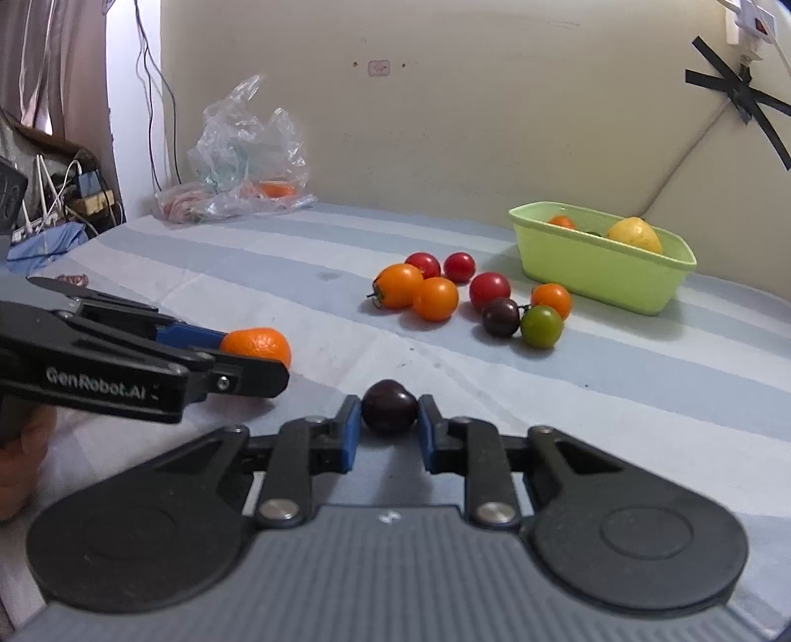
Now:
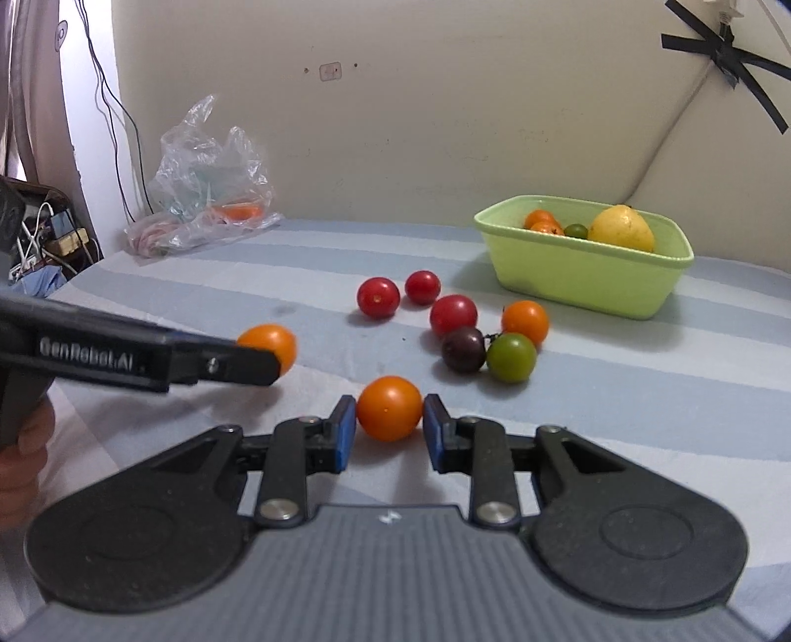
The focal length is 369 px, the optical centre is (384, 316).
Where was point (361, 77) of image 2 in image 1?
[407, 77]
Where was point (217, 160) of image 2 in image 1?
[257, 138]
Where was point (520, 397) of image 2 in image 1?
[548, 361]
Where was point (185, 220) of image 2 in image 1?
[220, 190]
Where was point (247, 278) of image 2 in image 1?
[288, 247]
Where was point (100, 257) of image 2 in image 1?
[123, 221]
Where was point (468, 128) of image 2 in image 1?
[503, 136]
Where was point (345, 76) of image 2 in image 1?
[393, 74]
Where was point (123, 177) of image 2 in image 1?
[155, 145]
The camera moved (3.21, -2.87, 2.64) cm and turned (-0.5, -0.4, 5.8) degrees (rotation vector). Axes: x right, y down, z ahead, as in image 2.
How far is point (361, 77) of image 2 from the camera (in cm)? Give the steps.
Same point in image 1: (407, 77)
Lens distortion: too large to triangulate
Estimated depth ≈ 41.6 cm
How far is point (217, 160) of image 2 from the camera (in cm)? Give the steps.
Same point in image 1: (257, 138)
Lens distortion: too large to triangulate
Estimated depth ≈ 52.0 cm
